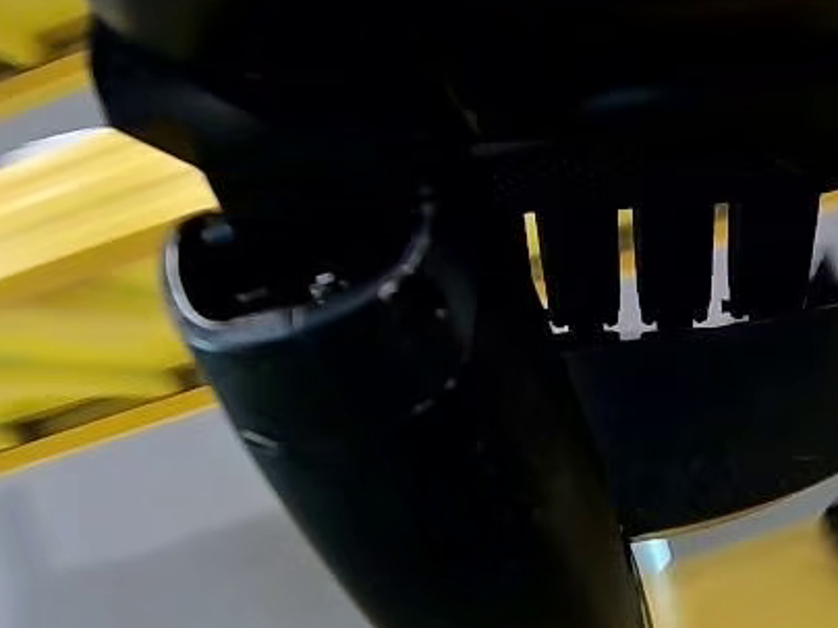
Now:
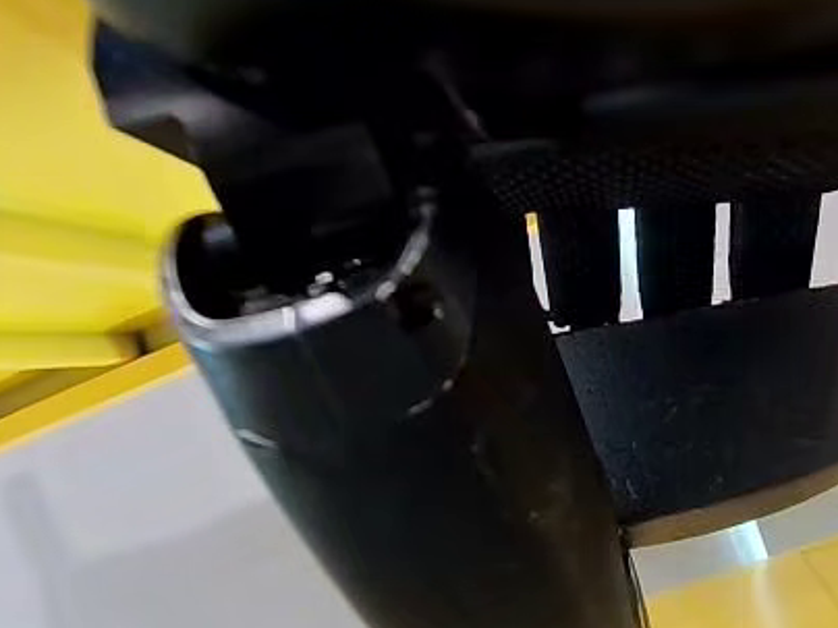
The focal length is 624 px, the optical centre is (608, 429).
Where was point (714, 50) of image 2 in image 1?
on the gripper
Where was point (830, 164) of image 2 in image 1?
on the gripper
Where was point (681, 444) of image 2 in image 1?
moved
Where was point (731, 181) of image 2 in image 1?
on the gripper
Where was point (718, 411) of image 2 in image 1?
moved
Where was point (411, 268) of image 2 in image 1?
on the gripper
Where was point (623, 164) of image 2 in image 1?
on the gripper
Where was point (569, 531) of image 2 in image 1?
on the gripper
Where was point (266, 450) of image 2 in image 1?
on the gripper
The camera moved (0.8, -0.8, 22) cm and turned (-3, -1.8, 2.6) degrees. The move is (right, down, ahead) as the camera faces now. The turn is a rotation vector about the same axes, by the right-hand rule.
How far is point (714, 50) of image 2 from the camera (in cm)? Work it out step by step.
In image 1: it moves with the camera, so can't triangulate
Depth by eye: about 5.1 cm
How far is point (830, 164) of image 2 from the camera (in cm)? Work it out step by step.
In image 1: it moves with the camera, so can't triangulate
Depth by eye: about 6.6 cm
